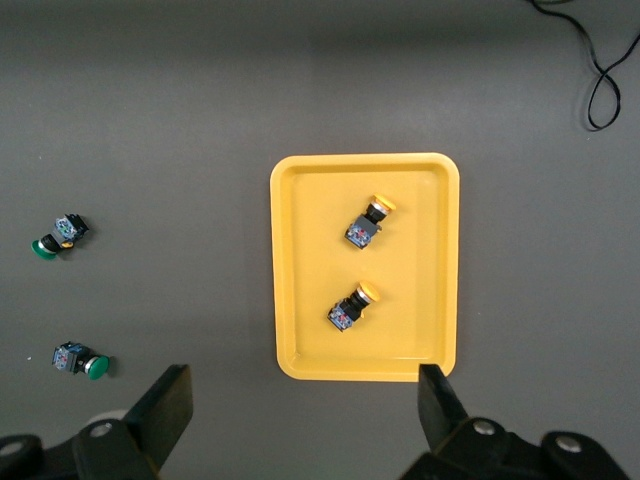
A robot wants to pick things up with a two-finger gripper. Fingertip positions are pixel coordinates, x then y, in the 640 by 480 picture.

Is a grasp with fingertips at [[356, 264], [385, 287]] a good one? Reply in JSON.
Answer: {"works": false, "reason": "slips"}

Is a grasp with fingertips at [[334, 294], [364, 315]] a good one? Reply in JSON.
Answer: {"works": true}

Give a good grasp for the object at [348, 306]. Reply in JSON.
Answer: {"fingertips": [[341, 290], [366, 315]]}

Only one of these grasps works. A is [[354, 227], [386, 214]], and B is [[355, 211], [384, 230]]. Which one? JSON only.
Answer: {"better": "B", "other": "too_narrow"}

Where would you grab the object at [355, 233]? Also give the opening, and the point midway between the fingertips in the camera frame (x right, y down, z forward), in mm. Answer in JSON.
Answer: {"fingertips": [[354, 209], [385, 233]], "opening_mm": 57, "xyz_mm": [69, -30, 568]}

